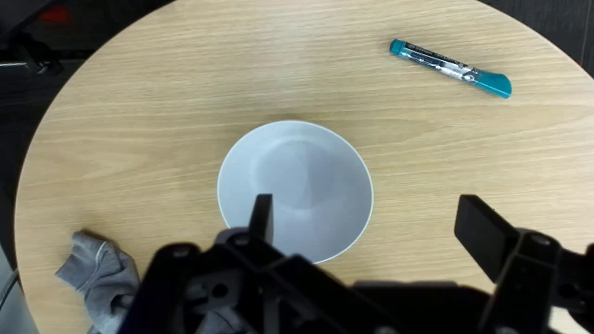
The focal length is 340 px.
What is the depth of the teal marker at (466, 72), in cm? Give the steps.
Actual size ≈ 13.9 cm
Edges: (390, 44), (511, 89)
Size in pixels = √((511 − 390)² + (89 − 44)²) = 129 px
Depth = focal length × actual size ÷ size in pixels = 340 × 13.9 ÷ 129 = 36.6 cm
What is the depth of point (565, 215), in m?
0.420
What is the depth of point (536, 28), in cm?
99.3
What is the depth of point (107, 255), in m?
0.467
